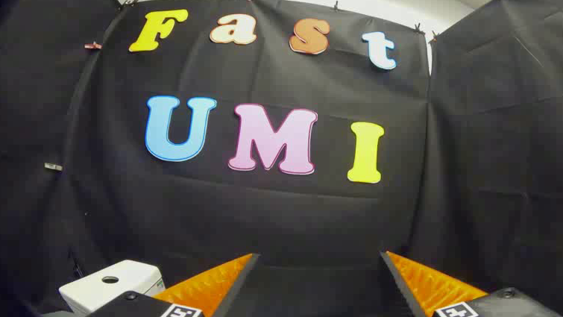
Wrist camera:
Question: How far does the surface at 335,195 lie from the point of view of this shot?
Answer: 0.99 m

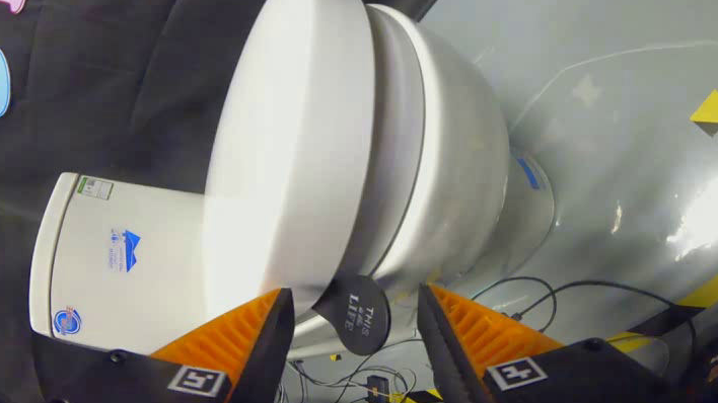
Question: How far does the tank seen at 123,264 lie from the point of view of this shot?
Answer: 0.40 m

